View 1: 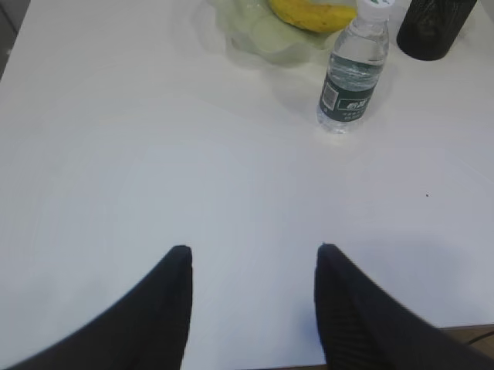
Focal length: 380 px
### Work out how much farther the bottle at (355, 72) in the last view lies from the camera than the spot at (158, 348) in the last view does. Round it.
Approx. 33 centimeters

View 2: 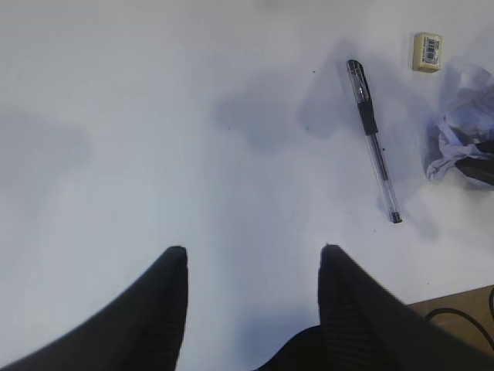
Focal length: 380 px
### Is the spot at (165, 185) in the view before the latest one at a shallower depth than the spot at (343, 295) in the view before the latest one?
No

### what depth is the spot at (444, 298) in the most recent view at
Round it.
Approx. 36 centimeters

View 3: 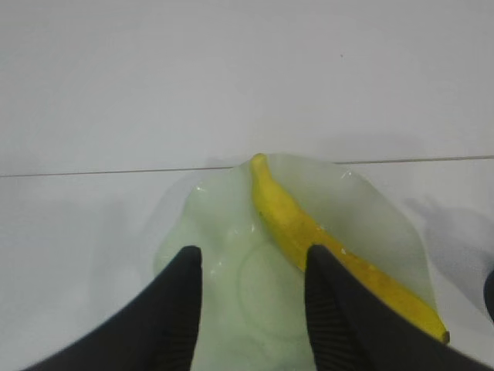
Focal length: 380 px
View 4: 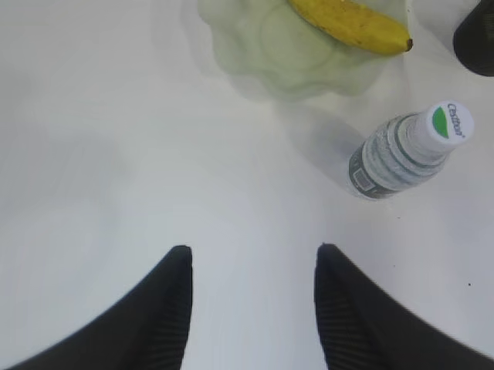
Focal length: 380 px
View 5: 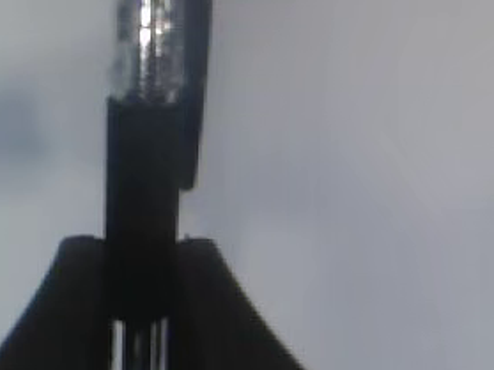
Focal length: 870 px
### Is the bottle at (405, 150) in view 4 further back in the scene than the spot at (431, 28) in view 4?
No

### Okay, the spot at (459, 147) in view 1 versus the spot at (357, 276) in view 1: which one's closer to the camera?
The spot at (357, 276) in view 1

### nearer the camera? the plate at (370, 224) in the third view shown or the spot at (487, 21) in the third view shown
The plate at (370, 224) in the third view shown

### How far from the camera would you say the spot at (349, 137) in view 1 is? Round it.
Approx. 50 centimeters

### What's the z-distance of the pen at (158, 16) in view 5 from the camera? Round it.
Approx. 10 centimeters

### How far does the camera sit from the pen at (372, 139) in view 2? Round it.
Approx. 34 centimeters

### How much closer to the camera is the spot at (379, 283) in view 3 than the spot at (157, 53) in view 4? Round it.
16 centimeters

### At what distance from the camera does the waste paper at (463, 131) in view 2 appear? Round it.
Approx. 34 centimeters

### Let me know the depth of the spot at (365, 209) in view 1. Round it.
Approx. 44 centimeters

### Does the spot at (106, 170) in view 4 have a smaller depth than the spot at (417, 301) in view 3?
No

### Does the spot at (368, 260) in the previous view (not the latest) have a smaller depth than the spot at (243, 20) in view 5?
No

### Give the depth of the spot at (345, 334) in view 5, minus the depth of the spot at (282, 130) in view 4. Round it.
-21 centimeters

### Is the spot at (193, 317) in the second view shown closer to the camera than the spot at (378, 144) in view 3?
Yes

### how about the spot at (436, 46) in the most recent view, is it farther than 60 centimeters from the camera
No

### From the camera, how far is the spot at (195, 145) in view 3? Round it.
Approx. 43 centimeters

